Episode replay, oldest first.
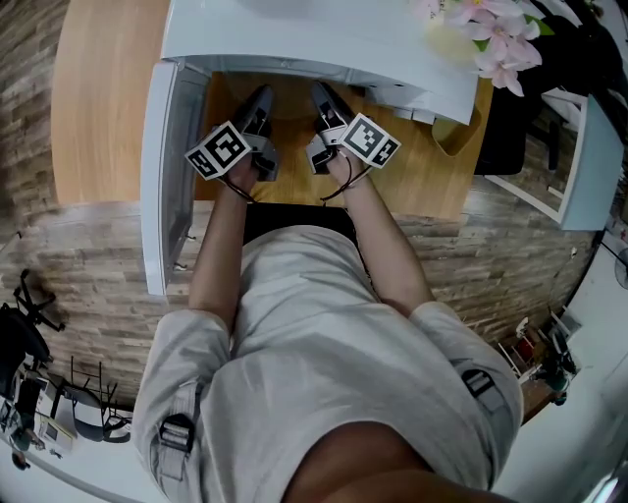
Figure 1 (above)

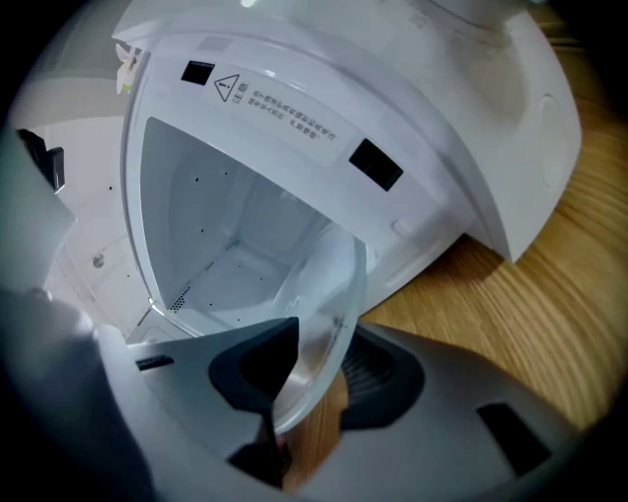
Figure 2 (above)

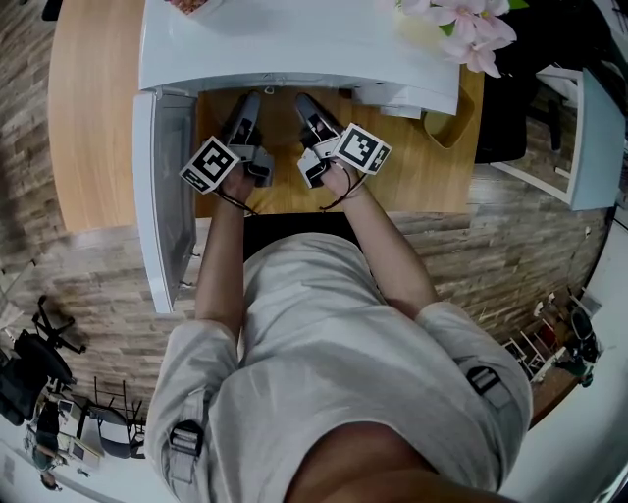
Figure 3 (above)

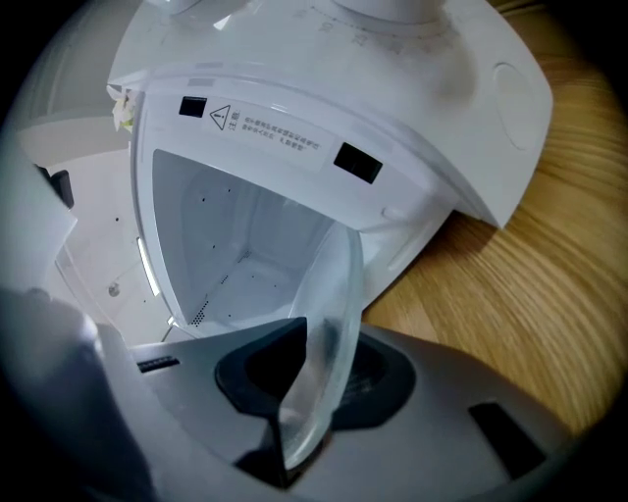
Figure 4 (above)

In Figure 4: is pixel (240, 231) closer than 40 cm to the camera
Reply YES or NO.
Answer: YES
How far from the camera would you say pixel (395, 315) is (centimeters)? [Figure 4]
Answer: 11.1
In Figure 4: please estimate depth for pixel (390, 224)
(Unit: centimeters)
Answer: 8.0
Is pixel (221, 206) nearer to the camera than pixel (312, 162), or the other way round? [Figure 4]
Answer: pixel (312, 162)
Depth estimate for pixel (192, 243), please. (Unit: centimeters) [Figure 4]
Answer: 17.1
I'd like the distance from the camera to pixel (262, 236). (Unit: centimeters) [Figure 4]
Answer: 37.7
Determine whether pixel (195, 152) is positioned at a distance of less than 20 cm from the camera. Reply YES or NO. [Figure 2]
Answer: YES
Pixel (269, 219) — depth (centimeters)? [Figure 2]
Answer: 34.2
